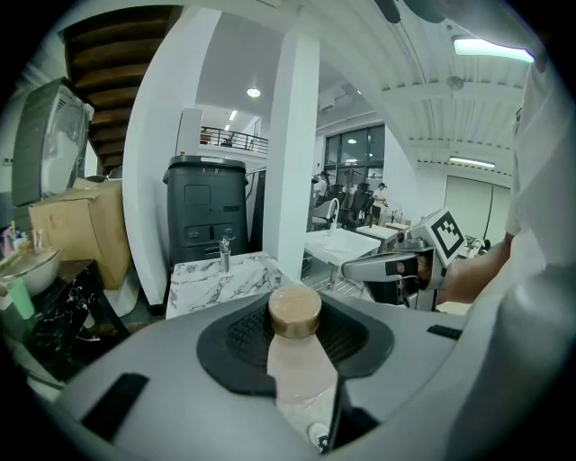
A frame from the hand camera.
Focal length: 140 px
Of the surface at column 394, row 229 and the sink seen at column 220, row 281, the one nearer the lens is the sink seen at column 220, row 281.
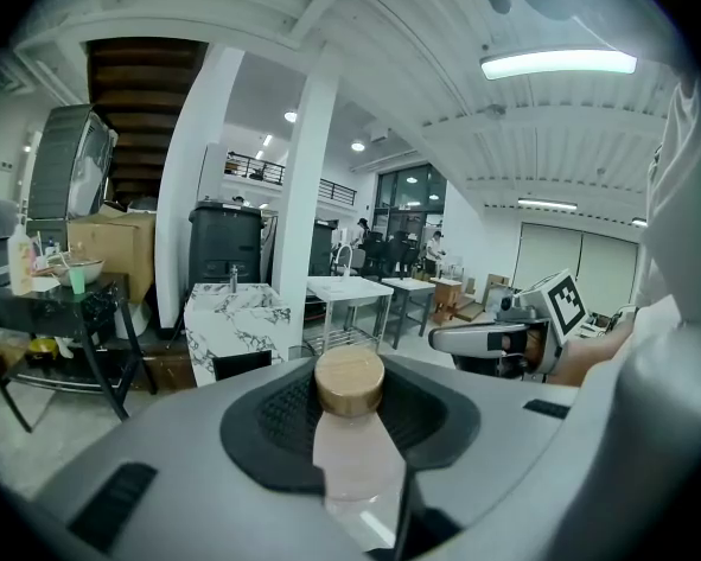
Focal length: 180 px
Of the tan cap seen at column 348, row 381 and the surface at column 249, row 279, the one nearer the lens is the tan cap seen at column 348, row 381.
